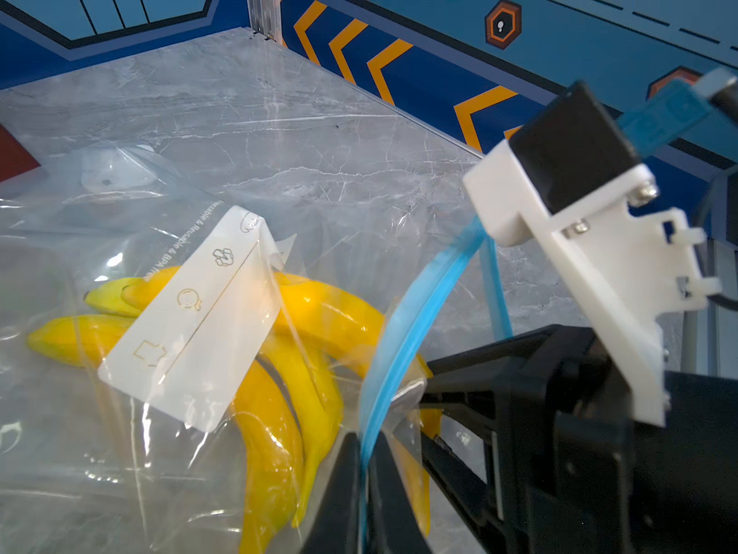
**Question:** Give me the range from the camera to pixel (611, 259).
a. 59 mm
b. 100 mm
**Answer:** b

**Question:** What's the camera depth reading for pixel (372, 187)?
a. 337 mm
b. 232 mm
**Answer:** a

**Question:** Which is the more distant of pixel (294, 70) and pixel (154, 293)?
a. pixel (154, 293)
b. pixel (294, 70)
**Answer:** b

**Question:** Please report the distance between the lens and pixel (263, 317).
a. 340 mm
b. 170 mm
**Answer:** b

